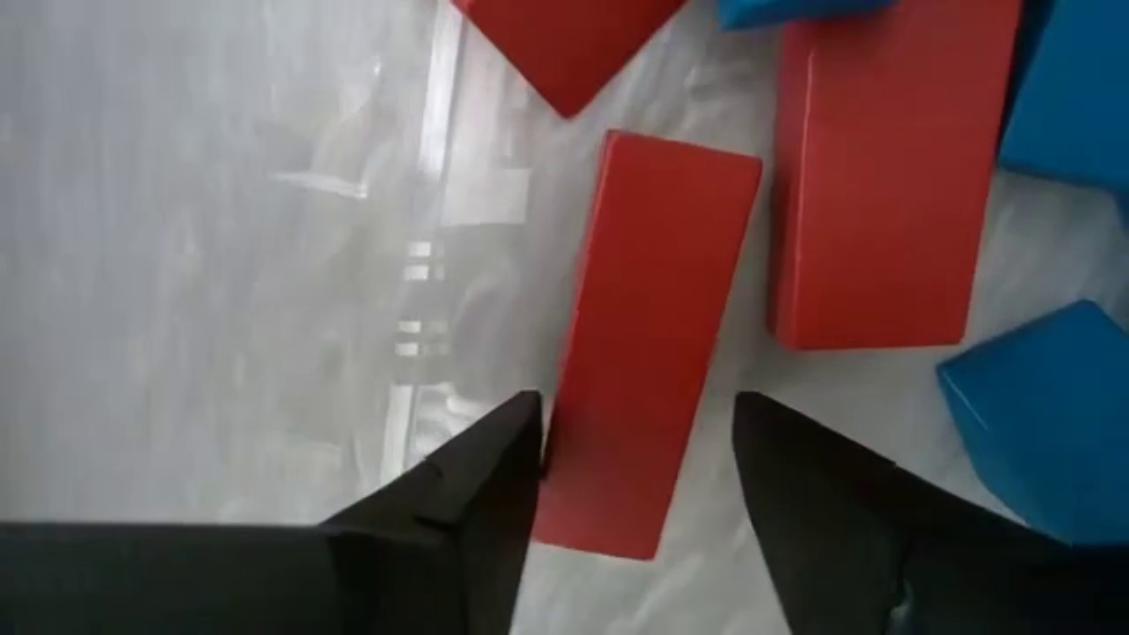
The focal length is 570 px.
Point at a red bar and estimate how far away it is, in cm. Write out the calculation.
Pixel: (644, 336)
Opposite edges: (598, 553), (686, 143)
Span in the image = √((686 - 598)² + (553 - 143)²) = 419 px
True span ≈ 7.4 cm
Distance from the camera = focal length × true span / span in the image = 570 × 7.4 / 419 = 10.1 cm
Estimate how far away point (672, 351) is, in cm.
9.5
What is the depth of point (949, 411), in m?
0.114
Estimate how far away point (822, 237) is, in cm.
9.1
